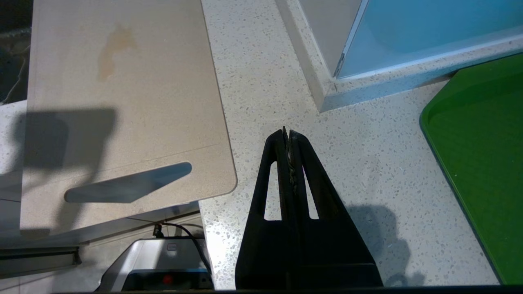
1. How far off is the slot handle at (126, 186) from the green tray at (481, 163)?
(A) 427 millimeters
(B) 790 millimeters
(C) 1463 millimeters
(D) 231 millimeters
(A)
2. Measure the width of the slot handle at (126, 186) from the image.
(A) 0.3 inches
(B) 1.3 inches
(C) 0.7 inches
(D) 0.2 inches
(B)
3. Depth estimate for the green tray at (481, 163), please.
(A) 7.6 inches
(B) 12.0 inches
(B)
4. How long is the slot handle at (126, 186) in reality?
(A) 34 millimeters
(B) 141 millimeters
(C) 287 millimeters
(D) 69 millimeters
(B)
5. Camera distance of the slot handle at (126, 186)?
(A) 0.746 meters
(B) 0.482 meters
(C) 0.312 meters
(C)
